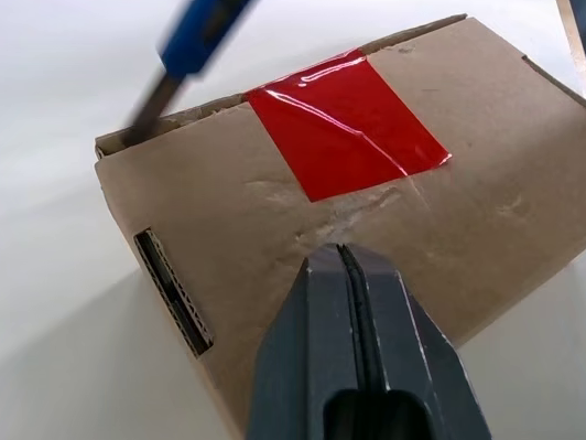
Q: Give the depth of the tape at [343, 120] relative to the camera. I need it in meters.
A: 0.137 meters.
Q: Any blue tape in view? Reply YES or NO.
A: NO.
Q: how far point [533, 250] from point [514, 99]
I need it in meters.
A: 0.062 meters.
